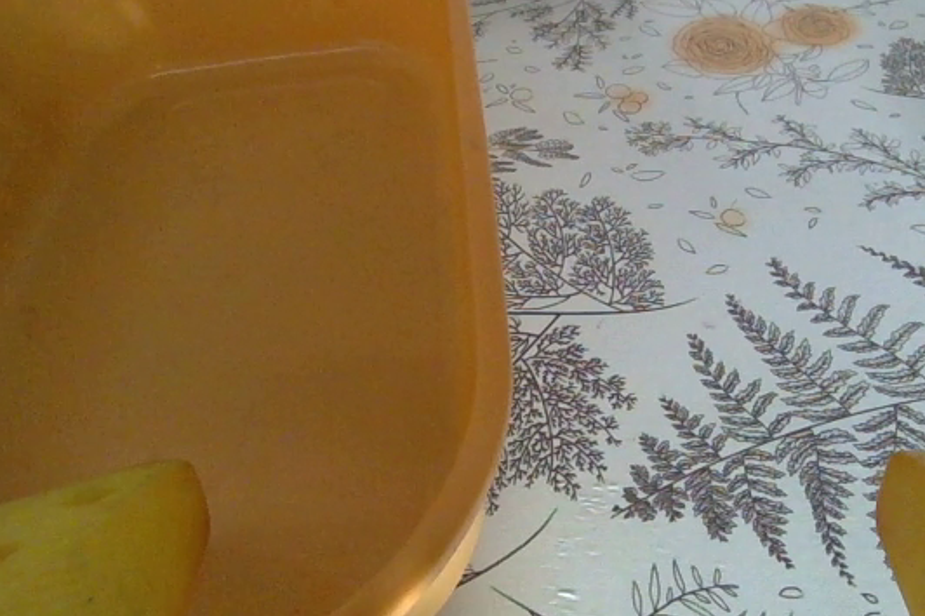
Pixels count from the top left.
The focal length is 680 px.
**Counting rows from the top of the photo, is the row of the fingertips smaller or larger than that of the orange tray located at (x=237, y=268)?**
larger

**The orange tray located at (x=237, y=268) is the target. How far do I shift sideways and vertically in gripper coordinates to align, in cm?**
9.1 to the left / 2.6 down

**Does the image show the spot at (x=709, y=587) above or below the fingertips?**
below

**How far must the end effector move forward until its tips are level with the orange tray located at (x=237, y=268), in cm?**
11.4

